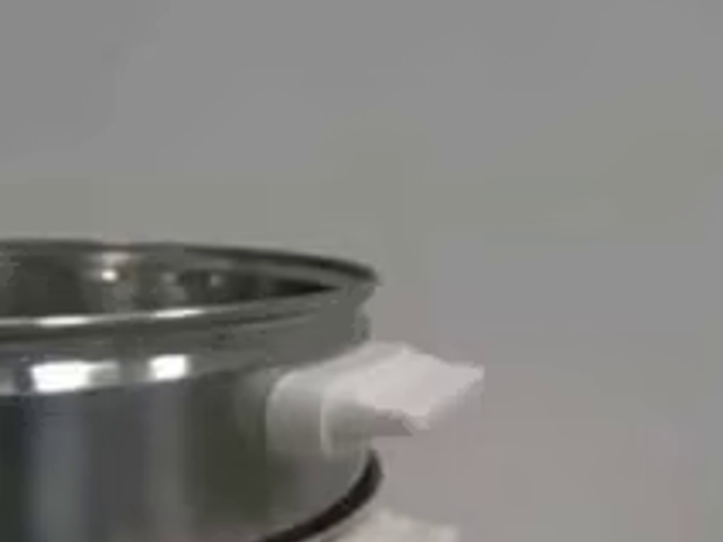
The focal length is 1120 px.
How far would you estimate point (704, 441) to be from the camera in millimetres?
657

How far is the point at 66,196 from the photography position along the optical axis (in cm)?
75.6

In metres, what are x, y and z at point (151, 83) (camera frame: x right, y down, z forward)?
(-0.128, -0.115, 0.733)

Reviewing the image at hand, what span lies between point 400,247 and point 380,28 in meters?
0.131

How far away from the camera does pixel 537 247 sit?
673mm

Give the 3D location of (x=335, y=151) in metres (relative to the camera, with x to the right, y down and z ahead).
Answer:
(-0.014, -0.072, 0.703)

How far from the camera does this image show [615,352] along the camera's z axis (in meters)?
0.667

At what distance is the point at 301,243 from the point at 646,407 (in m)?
0.237

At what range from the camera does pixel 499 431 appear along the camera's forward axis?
69.0 cm

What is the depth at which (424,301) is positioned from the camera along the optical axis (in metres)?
0.696

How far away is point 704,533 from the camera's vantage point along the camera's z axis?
0.661 meters

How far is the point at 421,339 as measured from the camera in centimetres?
70.1

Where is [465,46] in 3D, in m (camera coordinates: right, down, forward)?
(0.063, -0.132, 0.675)

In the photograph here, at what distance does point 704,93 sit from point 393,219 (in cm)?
20.0

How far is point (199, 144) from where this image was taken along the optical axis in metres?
0.727
